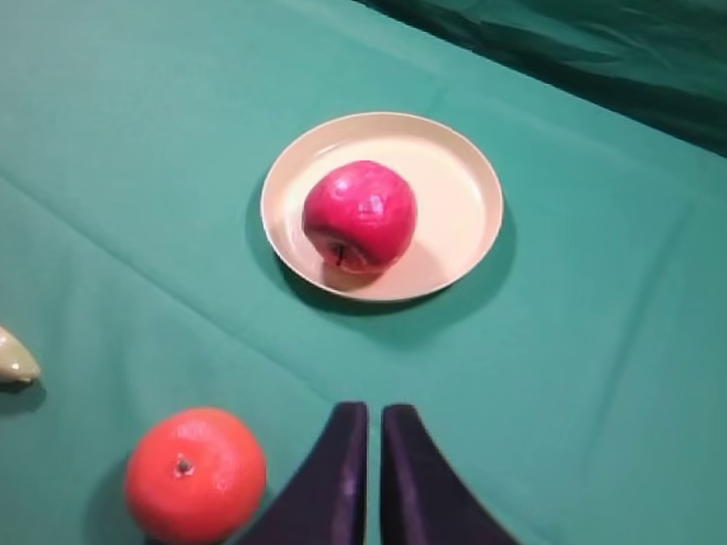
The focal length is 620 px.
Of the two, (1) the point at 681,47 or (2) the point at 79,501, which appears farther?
(1) the point at 681,47

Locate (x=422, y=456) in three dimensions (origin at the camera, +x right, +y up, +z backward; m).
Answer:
(0.009, -0.028, -0.096)

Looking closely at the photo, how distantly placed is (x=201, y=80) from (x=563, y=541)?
478 mm

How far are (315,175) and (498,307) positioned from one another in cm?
18.3

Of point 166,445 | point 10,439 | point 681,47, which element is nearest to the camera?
point 166,445

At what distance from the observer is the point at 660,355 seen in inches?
17.80

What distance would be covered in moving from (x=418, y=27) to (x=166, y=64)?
249 millimetres

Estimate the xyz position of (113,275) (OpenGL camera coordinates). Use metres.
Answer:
(-0.189, -0.002, -0.477)

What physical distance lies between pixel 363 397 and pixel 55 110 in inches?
14.96

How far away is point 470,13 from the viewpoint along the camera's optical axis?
0.60 m

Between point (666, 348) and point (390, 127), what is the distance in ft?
0.91

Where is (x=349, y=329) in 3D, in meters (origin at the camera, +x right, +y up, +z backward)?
(-0.010, -0.042, -0.458)

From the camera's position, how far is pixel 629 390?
44.0cm

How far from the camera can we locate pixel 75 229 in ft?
1.63

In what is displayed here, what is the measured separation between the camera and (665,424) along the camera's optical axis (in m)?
0.43

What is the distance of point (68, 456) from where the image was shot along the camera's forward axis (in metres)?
0.41

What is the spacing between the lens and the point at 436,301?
470mm

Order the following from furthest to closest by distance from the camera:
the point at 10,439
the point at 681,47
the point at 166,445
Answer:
the point at 681,47, the point at 10,439, the point at 166,445

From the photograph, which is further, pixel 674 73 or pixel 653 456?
pixel 674 73

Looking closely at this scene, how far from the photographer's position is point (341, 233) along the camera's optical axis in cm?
41.2

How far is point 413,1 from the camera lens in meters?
0.62

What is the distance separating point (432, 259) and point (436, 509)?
40.0cm
